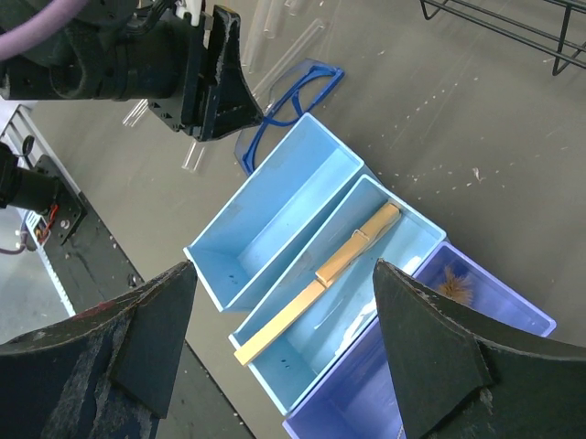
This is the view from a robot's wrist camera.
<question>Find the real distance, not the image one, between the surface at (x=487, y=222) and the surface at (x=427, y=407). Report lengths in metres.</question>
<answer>About 0.229 metres apart.</answer>
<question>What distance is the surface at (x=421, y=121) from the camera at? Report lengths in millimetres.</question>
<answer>326 millimetres.</answer>
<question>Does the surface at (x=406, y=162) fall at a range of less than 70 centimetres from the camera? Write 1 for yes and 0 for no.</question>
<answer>1</answer>
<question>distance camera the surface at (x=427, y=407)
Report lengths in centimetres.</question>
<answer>The surface at (x=427, y=407) sits about 9.2 centimetres away.</answer>
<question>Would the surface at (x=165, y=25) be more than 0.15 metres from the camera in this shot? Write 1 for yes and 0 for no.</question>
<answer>1</answer>
